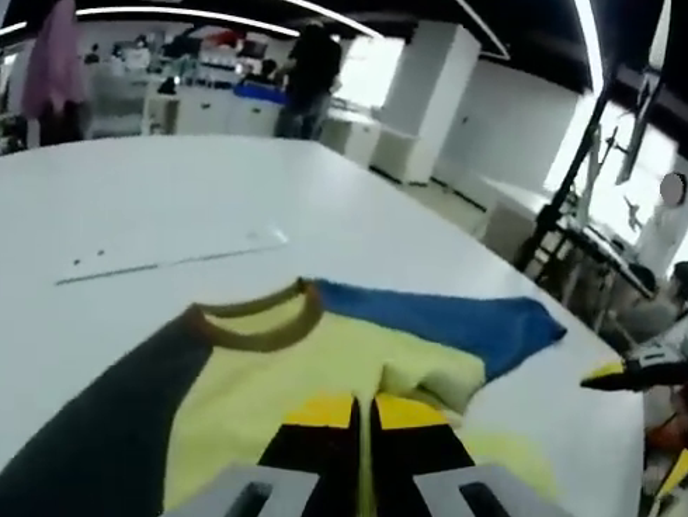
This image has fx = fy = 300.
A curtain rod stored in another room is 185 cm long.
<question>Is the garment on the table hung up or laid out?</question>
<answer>It is laid out on the tabletop, with part of it bunched up by the gripper.</answer>
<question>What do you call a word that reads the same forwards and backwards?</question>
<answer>A palindrome</answer>
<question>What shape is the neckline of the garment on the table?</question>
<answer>The neckline is round.</answer>
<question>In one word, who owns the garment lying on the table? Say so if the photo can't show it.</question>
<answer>Unknown</answer>
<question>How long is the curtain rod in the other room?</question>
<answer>The curtain rod is 185 cm long.</answer>
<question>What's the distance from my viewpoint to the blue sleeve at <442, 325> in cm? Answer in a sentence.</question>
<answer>From the look of it, the blue sleeve at <442, 325> is 32.3cm from the camera.</answer>
